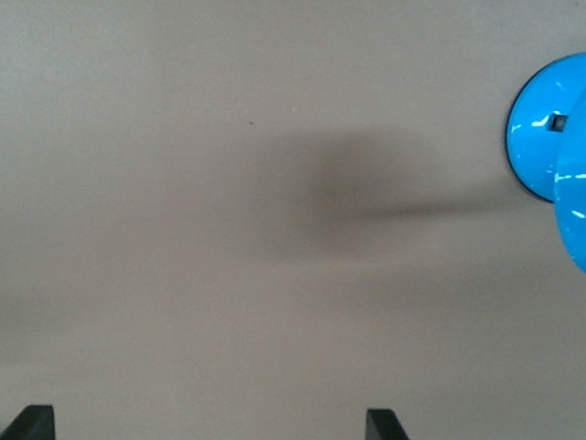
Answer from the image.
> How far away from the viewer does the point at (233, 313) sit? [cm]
around 53.6 cm
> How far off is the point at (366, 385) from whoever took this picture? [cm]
around 56.5 cm
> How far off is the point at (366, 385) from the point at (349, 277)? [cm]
around 12.2 cm
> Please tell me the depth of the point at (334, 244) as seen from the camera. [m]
around 0.530 m
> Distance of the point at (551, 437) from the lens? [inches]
around 23.5 in
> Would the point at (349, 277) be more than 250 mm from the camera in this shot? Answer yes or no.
yes
